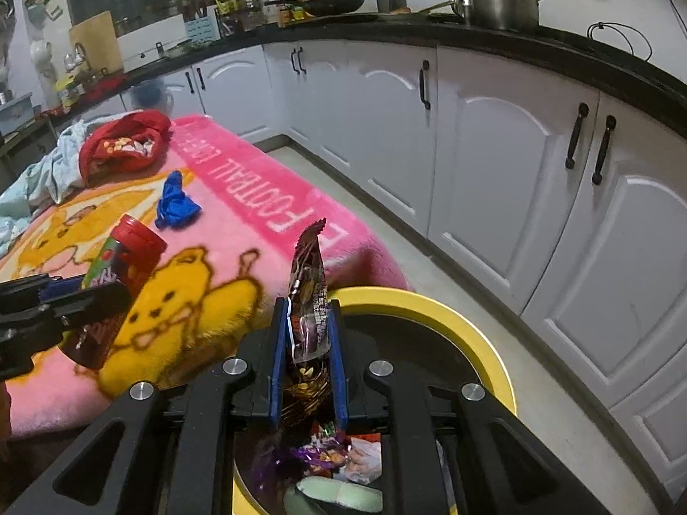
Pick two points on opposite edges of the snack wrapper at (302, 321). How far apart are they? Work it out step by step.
Actual size ≈ 1.4 cm
Endpoints: (288, 321), (327, 323)
Size in the image = sqrt((327 - 288)^2 + (323 - 321)^2) = 39 px
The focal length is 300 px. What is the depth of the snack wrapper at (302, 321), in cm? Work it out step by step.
Depth = focal length * actual size / size in the image = 300 * 1.4 / 39 = 10.8 cm
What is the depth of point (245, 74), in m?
1.50
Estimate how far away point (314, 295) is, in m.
0.11
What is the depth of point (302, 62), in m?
1.17
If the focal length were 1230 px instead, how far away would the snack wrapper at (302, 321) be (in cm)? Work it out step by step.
Depth = focal length * actual size / size in the image = 1230 * 1.4 / 39 = 44.2 cm
